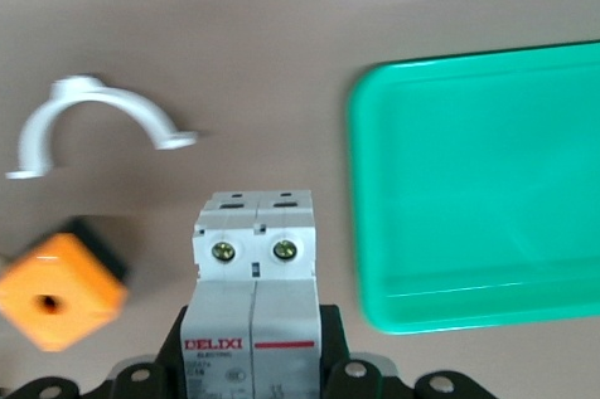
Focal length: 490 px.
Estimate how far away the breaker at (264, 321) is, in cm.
13.0
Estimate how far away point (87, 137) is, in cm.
41.4
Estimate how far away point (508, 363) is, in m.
0.523
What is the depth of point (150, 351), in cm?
50.7
